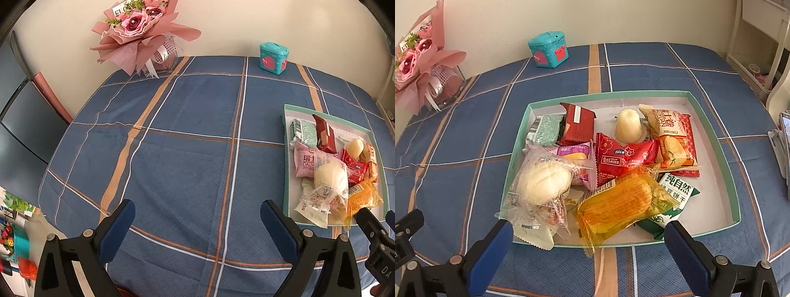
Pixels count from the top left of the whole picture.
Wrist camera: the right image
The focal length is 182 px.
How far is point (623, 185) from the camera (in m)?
0.162
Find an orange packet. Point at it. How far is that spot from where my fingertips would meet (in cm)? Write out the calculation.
Where the fingertips would meet: pixel (588, 217), depth ≈ 12.9 cm
Orange packet: pixel (621, 204), depth ≈ 15.5 cm
Forward = object depth − fingertip depth = 15.5 − 12.9 = 2.6 cm
Right of the fingertips ≈ 2.9 cm
Down from the fingertips ≈ -0.3 cm
Straight-line distance = √(forward² + right² + down²) = √(2.6² + 2.9² + (-0.3)²) = 3.9 cm
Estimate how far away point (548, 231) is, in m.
0.176
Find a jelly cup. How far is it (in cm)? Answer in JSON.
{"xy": [628, 124], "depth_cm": 20.7}
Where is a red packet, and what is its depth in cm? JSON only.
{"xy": [622, 157], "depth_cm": 19.2}
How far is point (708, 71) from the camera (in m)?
0.336
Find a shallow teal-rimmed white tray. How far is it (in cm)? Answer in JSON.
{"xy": [714, 139], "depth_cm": 21.0}
